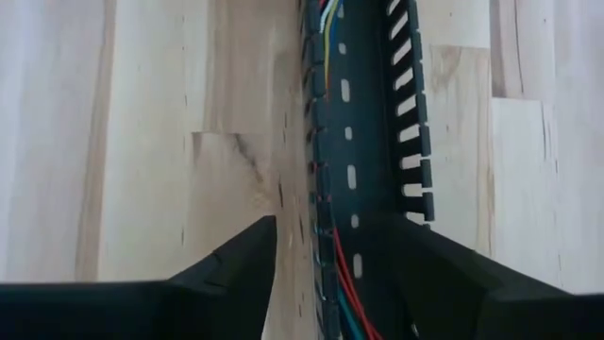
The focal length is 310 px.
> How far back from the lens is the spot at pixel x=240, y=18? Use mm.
approximately 134 millimeters
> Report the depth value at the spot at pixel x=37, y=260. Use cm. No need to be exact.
approximately 11 centimeters
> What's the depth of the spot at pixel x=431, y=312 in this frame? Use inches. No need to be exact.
approximately 3 inches
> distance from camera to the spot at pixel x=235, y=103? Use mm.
approximately 129 millimeters
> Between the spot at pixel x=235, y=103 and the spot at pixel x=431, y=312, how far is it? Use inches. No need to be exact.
approximately 4 inches
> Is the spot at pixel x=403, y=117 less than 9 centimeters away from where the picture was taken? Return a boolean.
false
